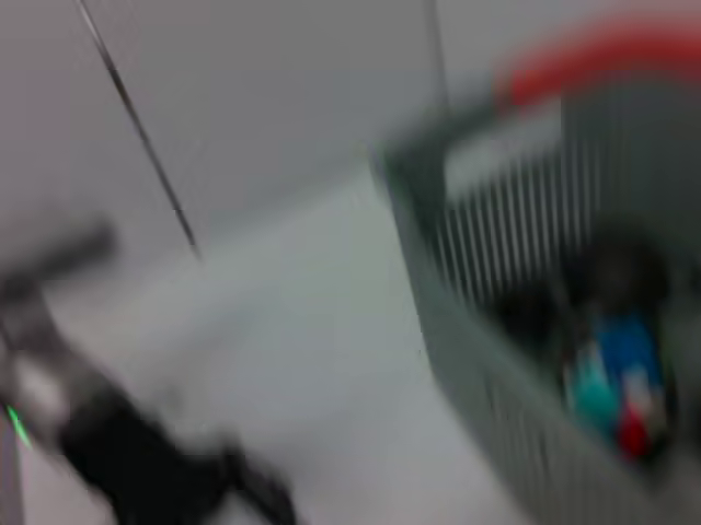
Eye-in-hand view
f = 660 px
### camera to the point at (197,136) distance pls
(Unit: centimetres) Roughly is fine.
About 63cm.

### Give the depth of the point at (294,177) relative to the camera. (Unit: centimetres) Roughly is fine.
About 70cm.

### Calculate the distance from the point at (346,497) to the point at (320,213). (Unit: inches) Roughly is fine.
About 12in.

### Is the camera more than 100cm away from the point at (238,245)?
No.

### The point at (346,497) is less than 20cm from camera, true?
No.

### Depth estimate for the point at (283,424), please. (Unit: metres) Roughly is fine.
About 0.51m.

